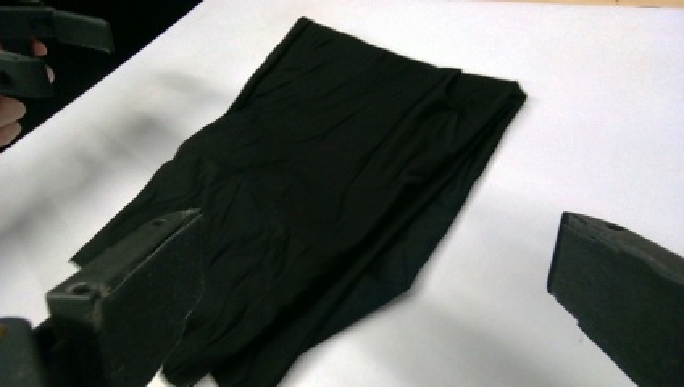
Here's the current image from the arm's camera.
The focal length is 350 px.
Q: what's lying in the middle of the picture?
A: a piece of black fabric
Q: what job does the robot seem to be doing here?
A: probably folding or handling a garment
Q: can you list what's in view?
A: black cloth, white table, gripper jaws, some fingers
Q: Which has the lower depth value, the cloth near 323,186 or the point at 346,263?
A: The point at 346,263 is closer.
